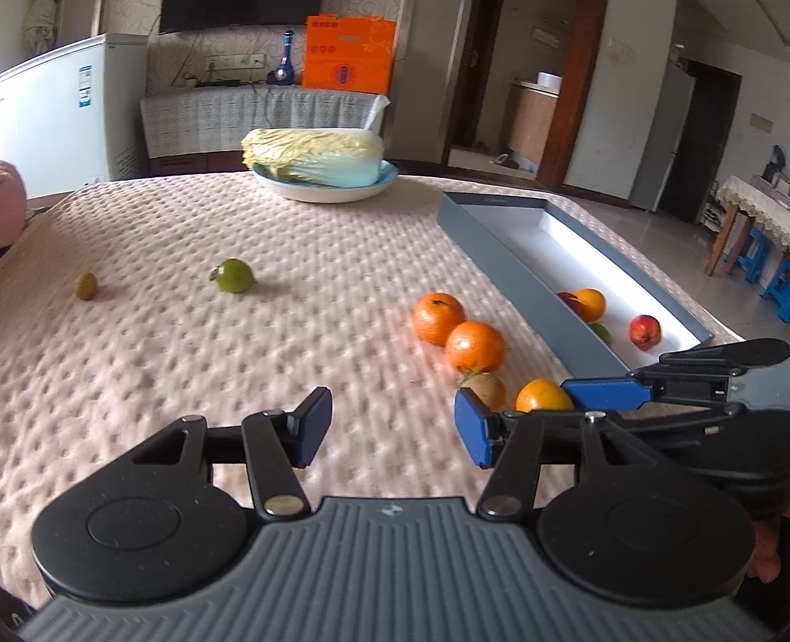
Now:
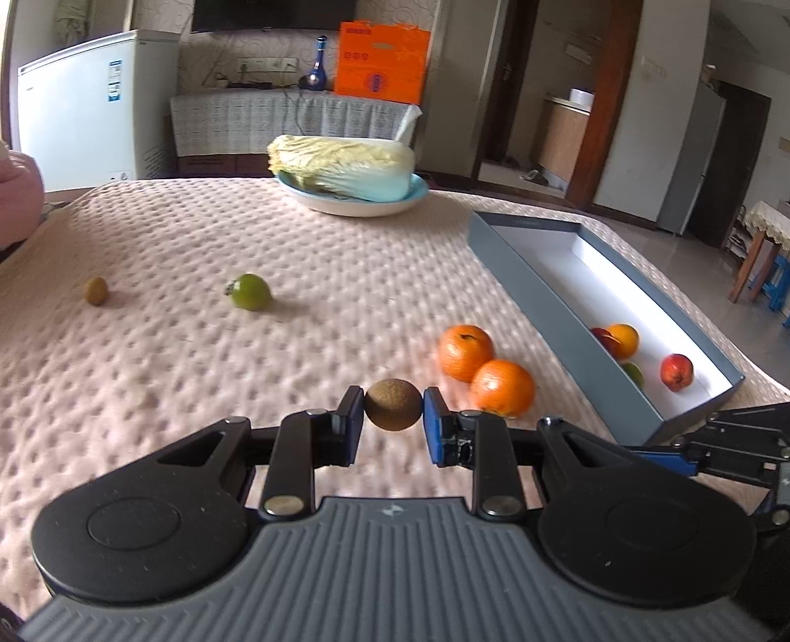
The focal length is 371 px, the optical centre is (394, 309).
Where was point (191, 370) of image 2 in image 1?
[183, 350]
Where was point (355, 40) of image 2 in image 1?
[322, 34]
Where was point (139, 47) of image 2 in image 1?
[109, 51]
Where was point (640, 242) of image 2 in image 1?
[613, 220]
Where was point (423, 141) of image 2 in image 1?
[392, 130]
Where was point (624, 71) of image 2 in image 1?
[592, 53]
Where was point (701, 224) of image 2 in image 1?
[673, 201]
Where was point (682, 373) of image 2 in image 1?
[650, 332]
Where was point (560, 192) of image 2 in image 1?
[531, 174]
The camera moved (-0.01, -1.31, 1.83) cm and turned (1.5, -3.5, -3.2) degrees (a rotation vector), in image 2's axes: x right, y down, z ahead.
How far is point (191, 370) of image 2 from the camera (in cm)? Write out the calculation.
Match in image 1: (183, 350)
Lens distortion: too large to triangulate
Estimated depth ≈ 20.9 cm
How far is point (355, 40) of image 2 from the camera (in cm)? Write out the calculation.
Match in image 1: (322, 34)
Lens distortion: too large to triangulate
Estimated depth ≈ 131.5 cm
